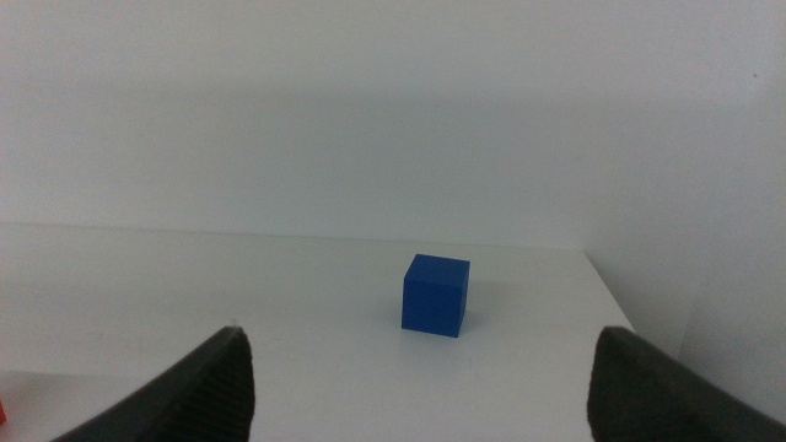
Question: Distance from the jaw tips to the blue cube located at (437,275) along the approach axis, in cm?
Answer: 32.5

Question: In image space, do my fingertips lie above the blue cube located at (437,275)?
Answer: no

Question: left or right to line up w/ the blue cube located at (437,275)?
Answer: right

